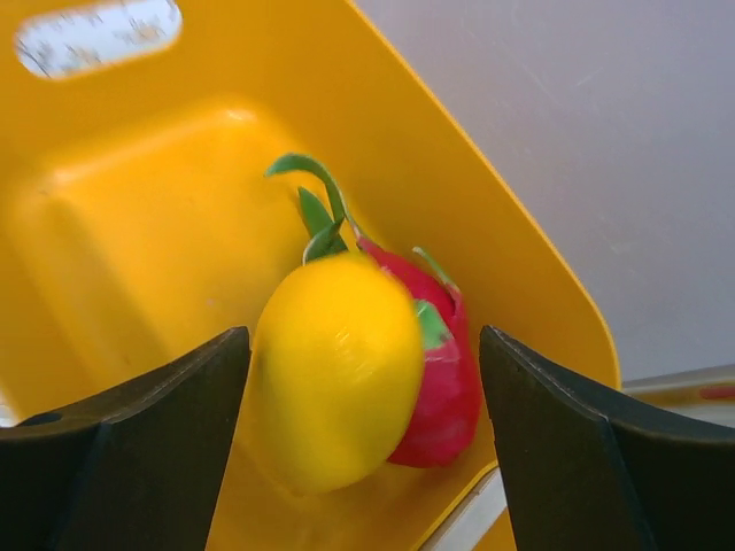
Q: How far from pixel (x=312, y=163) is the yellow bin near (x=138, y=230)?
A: My estimate is 115 millimetres.
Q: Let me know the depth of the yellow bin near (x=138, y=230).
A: Looks like 275 millimetres.
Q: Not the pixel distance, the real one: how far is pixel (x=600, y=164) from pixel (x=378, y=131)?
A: Straight line: 135 millimetres.
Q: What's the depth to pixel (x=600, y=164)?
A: The depth is 270 millimetres.
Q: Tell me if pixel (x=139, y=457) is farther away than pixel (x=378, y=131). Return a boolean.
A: False
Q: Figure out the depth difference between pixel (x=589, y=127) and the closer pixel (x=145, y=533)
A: 181 millimetres behind.
